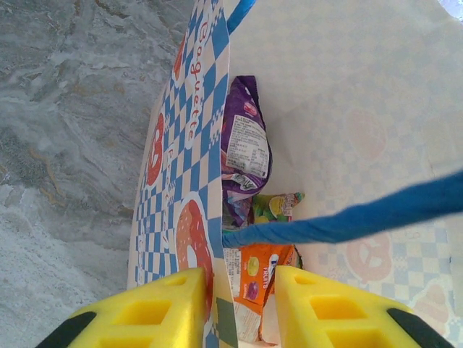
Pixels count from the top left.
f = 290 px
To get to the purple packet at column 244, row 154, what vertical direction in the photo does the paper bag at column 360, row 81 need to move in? down
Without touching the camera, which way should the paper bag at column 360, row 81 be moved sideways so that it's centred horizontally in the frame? left
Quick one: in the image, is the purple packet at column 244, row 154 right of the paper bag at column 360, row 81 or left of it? left
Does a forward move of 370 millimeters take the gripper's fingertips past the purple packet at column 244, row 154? Yes
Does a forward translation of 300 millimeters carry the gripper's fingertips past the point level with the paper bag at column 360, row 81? Yes
